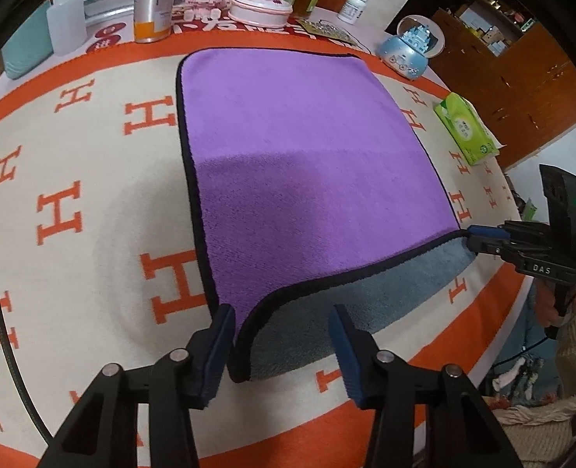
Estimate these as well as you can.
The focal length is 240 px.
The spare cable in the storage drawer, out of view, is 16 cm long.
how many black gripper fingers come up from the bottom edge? There are two.
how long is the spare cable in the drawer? The spare cable is 16 cm long.
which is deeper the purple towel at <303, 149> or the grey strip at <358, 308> Comparing the purple towel at <303, 149> with the grey strip at <358, 308>, the object at greater depth is the purple towel.
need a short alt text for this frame A purple cloth with one edge folded over to its grey side lies on a patterned surface between robot grippers.
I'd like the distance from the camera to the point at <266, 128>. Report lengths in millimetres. The point at <266, 128> sits 189 millimeters from the camera.
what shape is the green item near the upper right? It's roughly rectangular.
